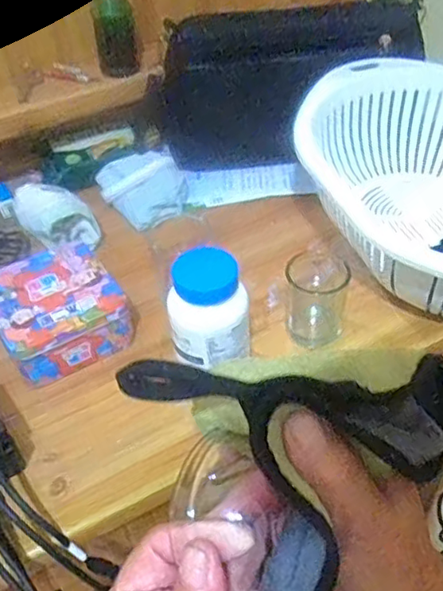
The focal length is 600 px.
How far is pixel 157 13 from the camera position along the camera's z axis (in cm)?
69.0

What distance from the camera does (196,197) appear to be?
0.663m

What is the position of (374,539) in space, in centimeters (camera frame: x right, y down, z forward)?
(6.6, 10.6, 24.9)

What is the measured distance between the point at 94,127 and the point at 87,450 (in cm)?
40.7

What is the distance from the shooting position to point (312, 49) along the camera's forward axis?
641mm

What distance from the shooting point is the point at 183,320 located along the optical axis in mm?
444

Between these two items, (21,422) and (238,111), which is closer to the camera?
(21,422)

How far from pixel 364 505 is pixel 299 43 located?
1.718ft

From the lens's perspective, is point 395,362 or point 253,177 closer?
point 395,362

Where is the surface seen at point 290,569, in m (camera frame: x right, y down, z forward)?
(0.028, 0.111, 0.233)

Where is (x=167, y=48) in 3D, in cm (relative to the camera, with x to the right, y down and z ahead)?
(-5.3, -24.5, 62.1)

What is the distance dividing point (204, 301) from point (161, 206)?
22.6 cm

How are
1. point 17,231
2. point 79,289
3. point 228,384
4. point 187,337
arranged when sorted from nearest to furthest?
point 228,384 < point 187,337 < point 79,289 < point 17,231

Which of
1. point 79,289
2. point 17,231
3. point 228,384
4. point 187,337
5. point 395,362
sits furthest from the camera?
point 17,231

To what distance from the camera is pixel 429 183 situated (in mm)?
643

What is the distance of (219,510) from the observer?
261 millimetres

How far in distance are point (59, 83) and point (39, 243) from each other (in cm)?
16.6

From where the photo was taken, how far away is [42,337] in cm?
46.7

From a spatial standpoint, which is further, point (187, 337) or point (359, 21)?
point (359, 21)

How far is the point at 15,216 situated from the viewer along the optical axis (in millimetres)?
616

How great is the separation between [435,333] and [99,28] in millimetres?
442

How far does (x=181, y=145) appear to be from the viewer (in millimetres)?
673

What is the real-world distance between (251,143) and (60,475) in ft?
1.388
